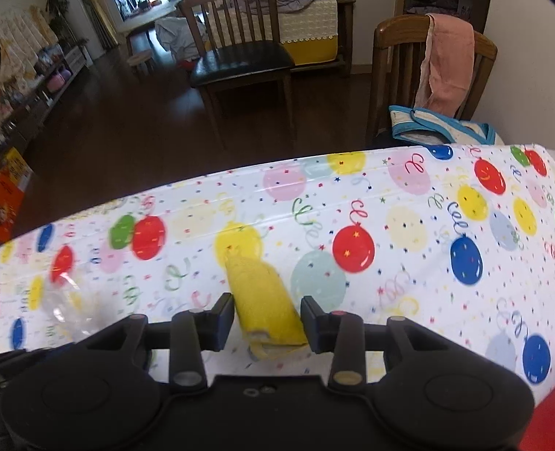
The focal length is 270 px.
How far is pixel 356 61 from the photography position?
148.8 centimetres

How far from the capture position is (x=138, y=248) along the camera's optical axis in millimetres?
223

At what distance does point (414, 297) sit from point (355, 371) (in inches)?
5.53

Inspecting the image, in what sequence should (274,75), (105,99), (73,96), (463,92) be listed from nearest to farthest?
(463,92) < (274,75) < (105,99) < (73,96)

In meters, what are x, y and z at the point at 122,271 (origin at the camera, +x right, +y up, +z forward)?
(-0.138, -0.040, 0.213)

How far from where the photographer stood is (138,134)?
148.7cm

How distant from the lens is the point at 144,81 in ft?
6.383

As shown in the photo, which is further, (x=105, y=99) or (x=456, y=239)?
(x=105, y=99)

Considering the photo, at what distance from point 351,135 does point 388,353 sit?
4.261 feet

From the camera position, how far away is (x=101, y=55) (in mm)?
2780

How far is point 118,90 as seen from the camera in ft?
6.452

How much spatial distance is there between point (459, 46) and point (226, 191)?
733 millimetres

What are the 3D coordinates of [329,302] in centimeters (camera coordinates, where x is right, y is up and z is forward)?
(3.7, -5.4, 18.4)

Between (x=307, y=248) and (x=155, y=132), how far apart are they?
1.576m

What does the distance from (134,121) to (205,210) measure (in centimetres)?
177.3

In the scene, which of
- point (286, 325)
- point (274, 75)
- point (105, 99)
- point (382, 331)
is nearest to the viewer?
point (382, 331)

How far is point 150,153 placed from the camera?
1367 millimetres

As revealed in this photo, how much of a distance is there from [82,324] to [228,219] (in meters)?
0.170

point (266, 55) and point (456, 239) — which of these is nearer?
point (456, 239)

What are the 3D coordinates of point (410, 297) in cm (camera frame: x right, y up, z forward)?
(9.8, -5.1, 17.8)

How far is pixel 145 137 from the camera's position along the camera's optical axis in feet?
4.795

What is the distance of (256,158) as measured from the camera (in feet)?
4.017

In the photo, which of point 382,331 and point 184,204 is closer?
point 382,331
